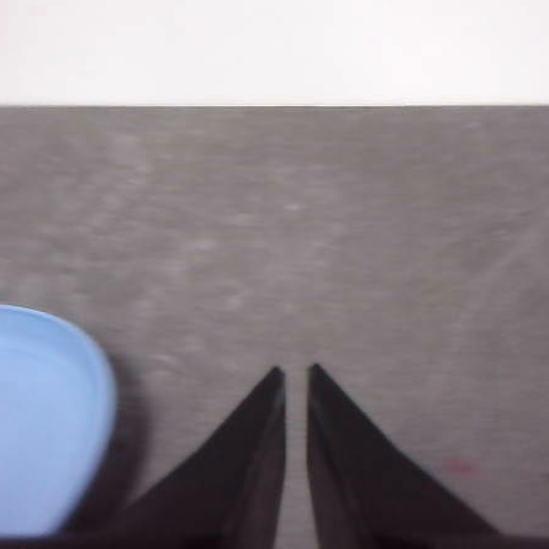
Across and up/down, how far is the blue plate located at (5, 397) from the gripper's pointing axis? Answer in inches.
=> left by 5.8 inches and down by 4.0 inches
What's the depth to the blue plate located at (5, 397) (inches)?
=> 11.3 inches
